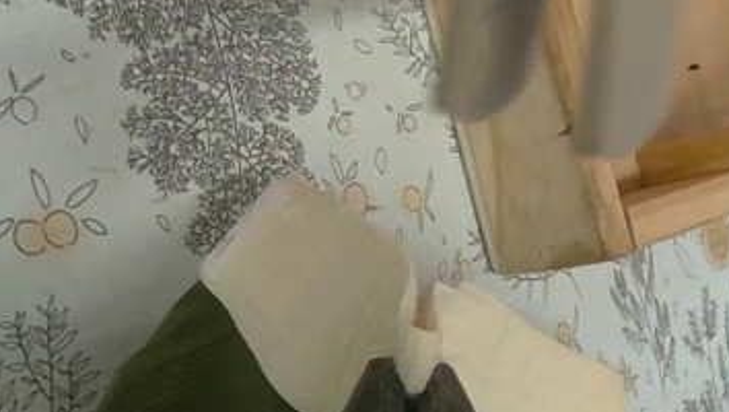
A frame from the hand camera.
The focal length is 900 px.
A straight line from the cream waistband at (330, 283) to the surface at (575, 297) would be 8.0 inches long.
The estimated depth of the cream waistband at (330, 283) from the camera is 6.8 inches.
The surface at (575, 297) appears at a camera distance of 13.9 inches.
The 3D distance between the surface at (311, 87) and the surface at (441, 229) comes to 2.7 inches.
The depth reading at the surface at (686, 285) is 15.7 inches.
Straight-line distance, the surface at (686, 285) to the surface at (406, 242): 6.5 inches.
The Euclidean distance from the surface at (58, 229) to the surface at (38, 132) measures 1.0 inches.
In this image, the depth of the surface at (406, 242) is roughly 12.0 inches.
